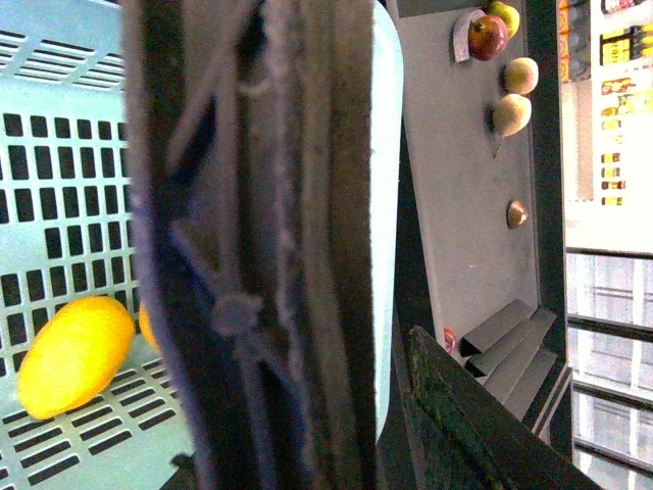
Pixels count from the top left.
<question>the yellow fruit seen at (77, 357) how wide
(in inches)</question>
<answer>2.4</answer>
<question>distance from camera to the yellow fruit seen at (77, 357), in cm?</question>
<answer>27.2</answer>
